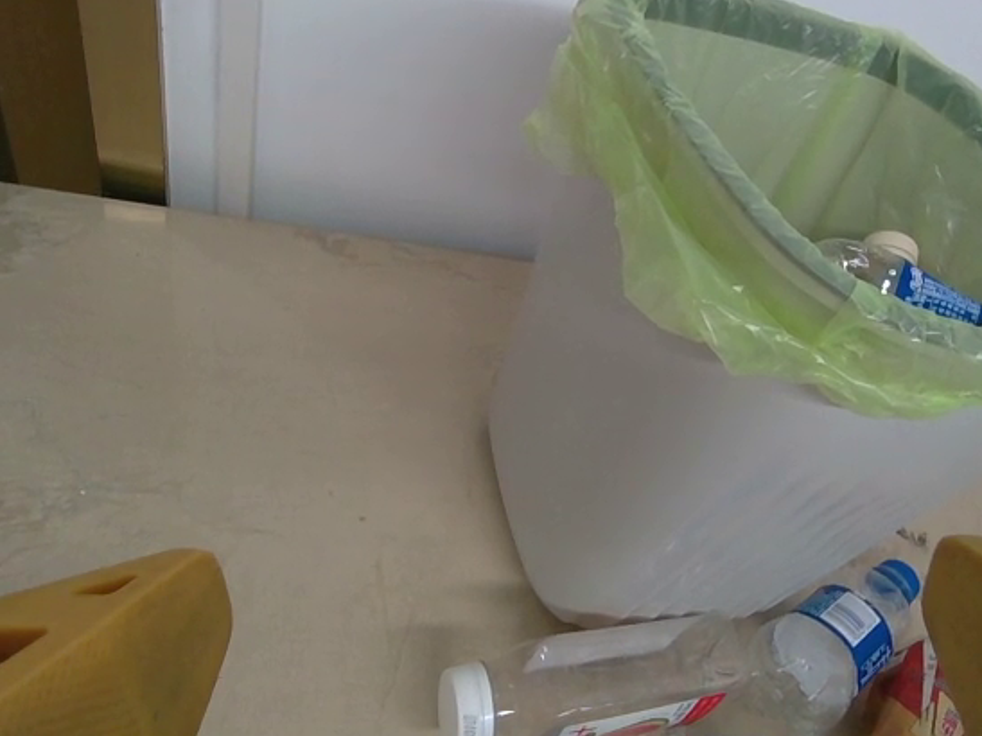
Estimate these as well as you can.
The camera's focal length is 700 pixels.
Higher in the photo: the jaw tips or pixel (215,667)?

the jaw tips

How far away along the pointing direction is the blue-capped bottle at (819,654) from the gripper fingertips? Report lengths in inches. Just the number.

8.2

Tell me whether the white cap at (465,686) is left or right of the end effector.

left

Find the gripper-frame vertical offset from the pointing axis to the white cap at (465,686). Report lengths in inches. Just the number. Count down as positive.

+8.9

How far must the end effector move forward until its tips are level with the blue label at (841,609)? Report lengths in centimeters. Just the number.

23.4

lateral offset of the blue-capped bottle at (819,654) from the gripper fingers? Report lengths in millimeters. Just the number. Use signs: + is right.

+146

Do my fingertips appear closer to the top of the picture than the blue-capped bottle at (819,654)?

yes

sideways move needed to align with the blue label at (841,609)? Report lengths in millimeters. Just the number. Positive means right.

+166

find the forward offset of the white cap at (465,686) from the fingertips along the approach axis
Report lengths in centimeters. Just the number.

14.7

